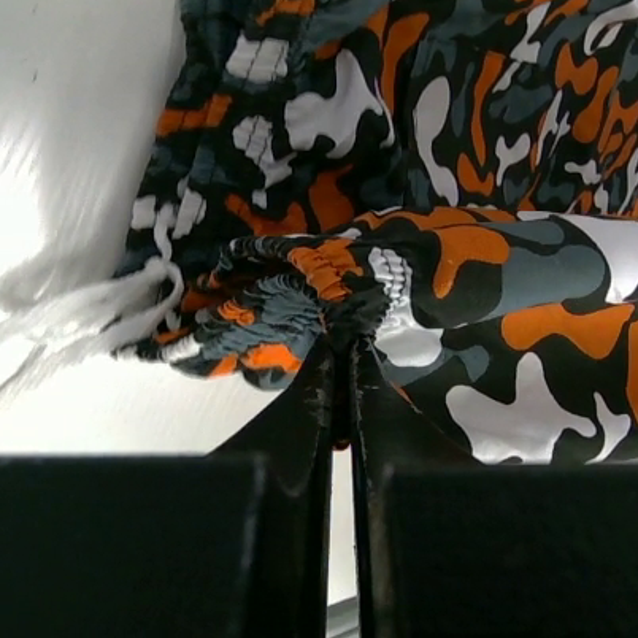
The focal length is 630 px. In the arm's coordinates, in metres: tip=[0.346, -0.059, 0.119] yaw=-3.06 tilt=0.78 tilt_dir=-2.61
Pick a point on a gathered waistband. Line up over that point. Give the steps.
Gathered waistband: pixel (319, 278)
Spot straight below the gripper: (133, 188)
Error right in the picture ≈ 0.000 m
Error up in the picture ≈ 0.014 m (measured in the arm's xy plane; from this camera angle, the point appears below the landing spot)
Picture right, in the arm's axes = (cos(yaw), sin(yaw)) = (cos(-3.06), sin(-3.06)) = (-0.997, -0.082)
Picture up, in the arm's axes = (-sin(yaw), cos(yaw)) = (0.082, -0.997)
Move = error right × picture right + error up × picture up = 0.000 × (-0.997, -0.082) + 0.014 × (0.082, -0.997) = (0.001, -0.014) m
Goal = tip + move = (0.346, -0.059) + (0.001, -0.014) = (0.347, -0.073) m
Distance to move = √(0.001² + (-0.014)²) = 0.014 m
Lined up before moving (within 0.02 m)? 0.014 < 0.02, so yes
